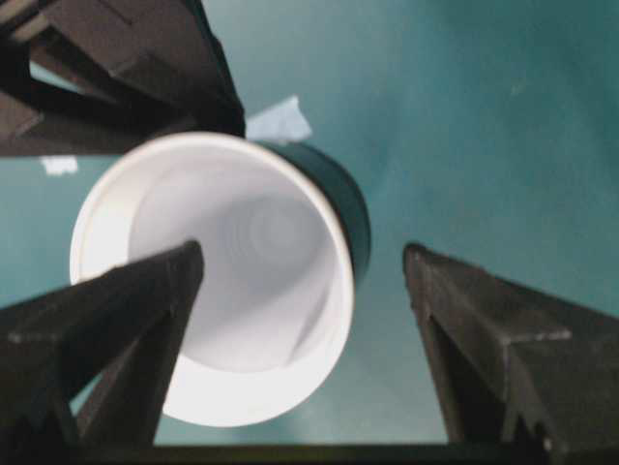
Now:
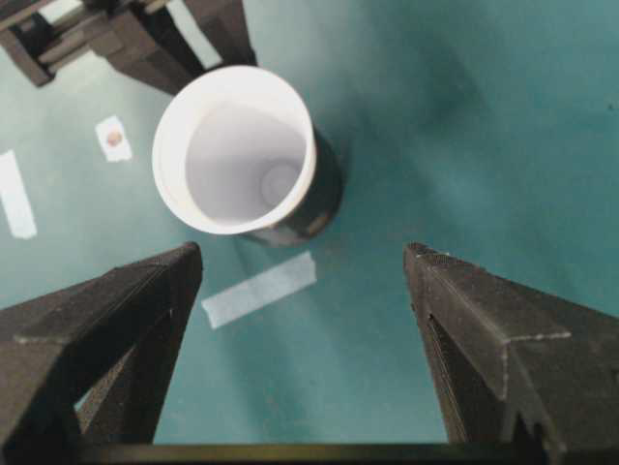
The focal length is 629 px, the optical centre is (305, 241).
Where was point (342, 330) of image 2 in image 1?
[355, 393]
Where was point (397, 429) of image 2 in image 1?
out of view
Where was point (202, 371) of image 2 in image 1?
[193, 429]
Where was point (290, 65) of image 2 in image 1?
[279, 49]
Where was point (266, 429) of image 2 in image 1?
out of view
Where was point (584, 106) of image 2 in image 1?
out of view
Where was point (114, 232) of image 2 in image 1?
[69, 265]
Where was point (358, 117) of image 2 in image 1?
[372, 129]
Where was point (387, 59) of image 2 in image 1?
[412, 47]
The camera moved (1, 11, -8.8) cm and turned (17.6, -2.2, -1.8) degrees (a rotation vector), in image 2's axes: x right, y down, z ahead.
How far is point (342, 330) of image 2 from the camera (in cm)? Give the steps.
Same point in image 1: (355, 393)
Lens distortion: small
Corrected for the turn = (355, 393) rotated by (-17.6, 2.2, 1.8) degrees = (379, 625)
Disparity in y = 625 - 330 = 295 px
Pixels from centre = 625 - 241 = 384 px
Depth = (focal length × move down - pixels from centre × move ahead) / disparity = (629 × 11 - 384 × (-8.8)) / 295 = (6919 - (-3379.2)) / 295 = 10298.2 / 295 = 34.9 cm
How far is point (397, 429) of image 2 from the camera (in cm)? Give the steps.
Same point in image 1: out of view, so can't triangulate
Estimated depth ≈ 33.3 cm
